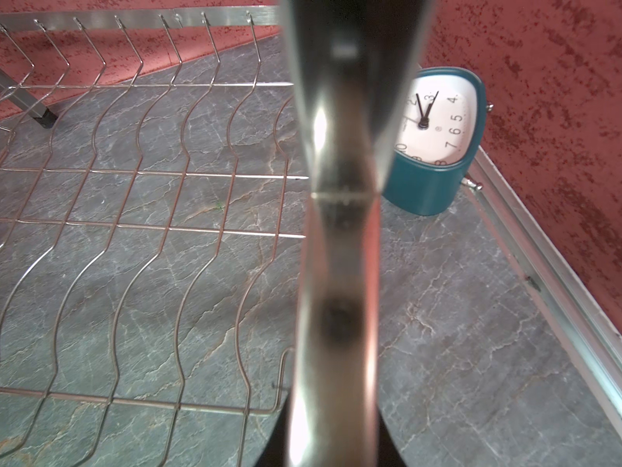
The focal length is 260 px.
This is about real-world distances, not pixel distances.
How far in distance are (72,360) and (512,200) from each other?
379 mm

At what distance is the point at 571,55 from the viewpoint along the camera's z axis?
0.166 meters

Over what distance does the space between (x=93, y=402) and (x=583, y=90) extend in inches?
14.94

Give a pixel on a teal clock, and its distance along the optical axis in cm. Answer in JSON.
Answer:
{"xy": [437, 134], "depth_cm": 15.7}

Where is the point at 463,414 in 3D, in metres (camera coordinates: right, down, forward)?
(0.091, 0.100, 0.153)

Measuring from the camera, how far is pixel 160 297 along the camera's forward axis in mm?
201

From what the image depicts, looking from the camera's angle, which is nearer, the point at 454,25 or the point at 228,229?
the point at 228,229

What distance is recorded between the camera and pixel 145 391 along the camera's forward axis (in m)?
0.179

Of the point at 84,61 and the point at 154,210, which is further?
the point at 84,61

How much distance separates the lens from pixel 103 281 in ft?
0.695

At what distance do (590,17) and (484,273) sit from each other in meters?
0.162

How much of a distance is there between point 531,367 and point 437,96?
171 millimetres

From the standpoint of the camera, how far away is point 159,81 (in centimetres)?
29.1

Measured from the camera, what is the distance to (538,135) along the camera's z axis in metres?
0.206

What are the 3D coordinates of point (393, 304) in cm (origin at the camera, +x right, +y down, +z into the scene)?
(5.8, 4.6, 18.0)

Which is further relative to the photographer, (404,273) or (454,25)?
(454,25)

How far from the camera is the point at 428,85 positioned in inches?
6.80

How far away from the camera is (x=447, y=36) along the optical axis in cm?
26.5
